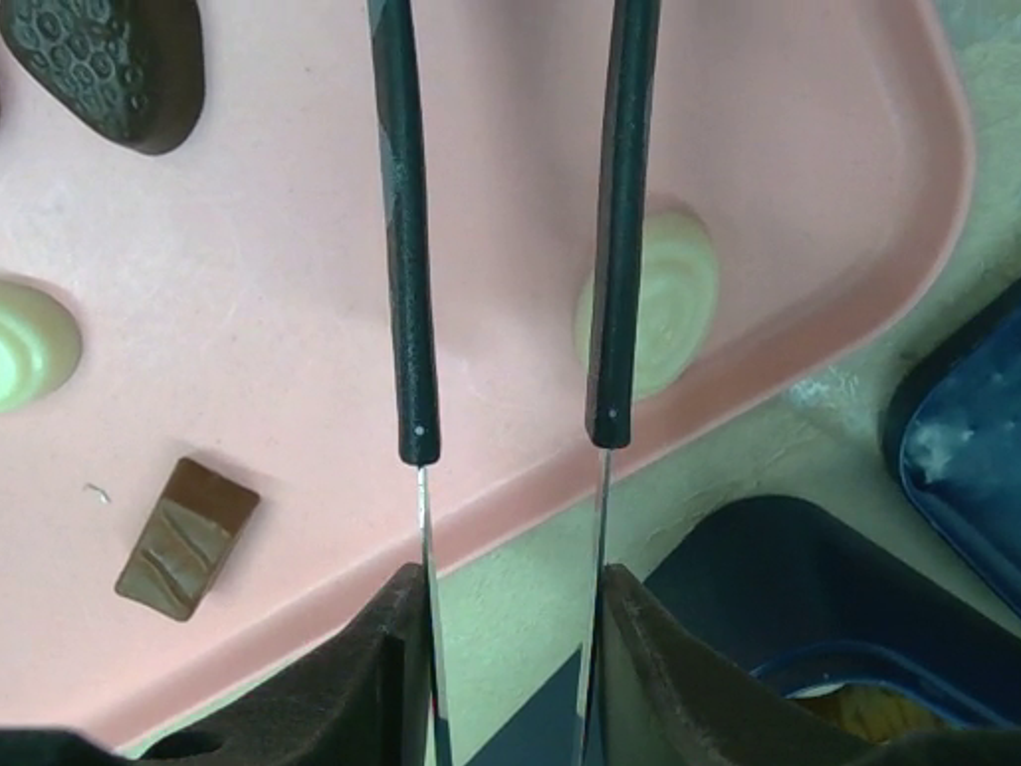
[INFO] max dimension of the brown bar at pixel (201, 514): 4 centimeters.
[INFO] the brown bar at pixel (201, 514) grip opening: 2 centimeters.
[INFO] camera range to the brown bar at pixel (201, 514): 19 centimeters.
